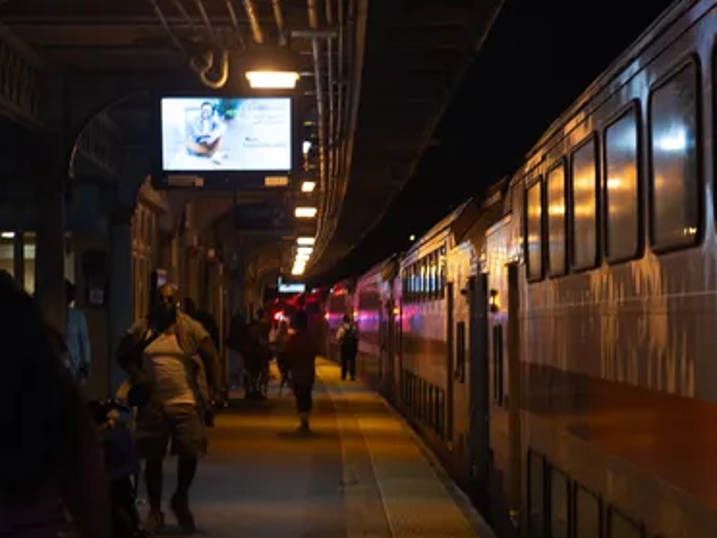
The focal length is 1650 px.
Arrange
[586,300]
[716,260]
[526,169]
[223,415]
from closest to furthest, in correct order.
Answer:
1. [716,260]
2. [586,300]
3. [526,169]
4. [223,415]

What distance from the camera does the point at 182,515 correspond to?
12.5 meters

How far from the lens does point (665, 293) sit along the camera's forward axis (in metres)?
5.63

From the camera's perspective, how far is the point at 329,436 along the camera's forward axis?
22986 mm

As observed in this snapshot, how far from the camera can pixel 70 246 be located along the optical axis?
22243mm

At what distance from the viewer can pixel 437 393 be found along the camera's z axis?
19543 millimetres

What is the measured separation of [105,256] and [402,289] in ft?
17.8

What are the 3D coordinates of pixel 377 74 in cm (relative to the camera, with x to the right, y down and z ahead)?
(18, -184, 1562)

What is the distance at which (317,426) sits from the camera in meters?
25.0

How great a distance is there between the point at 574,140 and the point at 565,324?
36.2 inches

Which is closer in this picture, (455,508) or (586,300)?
(586,300)

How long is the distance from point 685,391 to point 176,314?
7.37m

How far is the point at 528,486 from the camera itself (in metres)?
10.5

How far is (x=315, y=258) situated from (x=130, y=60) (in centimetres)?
3654

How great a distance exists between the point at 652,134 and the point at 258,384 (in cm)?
2673

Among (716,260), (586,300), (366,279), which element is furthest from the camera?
(366,279)

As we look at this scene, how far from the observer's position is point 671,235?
556cm

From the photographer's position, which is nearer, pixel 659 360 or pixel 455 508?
pixel 659 360

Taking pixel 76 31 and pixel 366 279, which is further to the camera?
pixel 366 279

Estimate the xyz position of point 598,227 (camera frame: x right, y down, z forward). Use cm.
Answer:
(105, -18, 718)

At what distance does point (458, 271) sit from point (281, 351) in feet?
58.9

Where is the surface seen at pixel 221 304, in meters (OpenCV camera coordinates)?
(-3.20, 0.84, 38.81)

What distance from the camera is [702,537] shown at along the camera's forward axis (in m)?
5.00
